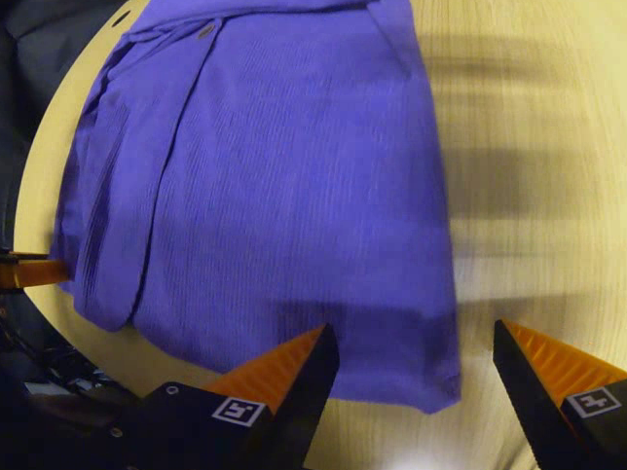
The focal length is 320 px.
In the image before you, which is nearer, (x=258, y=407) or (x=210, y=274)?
(x=258, y=407)

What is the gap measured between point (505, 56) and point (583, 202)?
123 mm

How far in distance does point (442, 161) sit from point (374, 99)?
59 millimetres

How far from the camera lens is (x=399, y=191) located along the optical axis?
0.156 m

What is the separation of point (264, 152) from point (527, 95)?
0.548 ft

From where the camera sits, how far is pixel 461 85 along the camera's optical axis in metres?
0.153

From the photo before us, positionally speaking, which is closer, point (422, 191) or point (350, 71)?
point (422, 191)

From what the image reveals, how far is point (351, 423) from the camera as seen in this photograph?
159 millimetres

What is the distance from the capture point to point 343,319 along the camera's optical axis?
159 mm

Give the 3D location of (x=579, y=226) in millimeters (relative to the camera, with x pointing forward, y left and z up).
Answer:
(120, -136, 2)

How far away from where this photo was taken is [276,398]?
0.313 ft

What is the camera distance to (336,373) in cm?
14.7

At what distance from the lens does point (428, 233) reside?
0.149m

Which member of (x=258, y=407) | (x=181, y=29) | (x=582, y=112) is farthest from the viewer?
(x=181, y=29)

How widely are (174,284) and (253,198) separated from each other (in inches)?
3.43

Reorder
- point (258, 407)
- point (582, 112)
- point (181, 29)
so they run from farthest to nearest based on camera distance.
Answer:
point (181, 29)
point (582, 112)
point (258, 407)

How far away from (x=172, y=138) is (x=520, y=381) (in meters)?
0.266

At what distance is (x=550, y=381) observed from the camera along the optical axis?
0.241ft

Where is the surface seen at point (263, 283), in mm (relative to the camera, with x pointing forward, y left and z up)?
(175, 29, -31)

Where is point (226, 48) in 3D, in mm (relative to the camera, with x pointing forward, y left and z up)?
(216, 88, 171)

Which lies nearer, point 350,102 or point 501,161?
point 501,161

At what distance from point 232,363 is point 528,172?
8.43 inches

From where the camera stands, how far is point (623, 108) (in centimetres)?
11.1
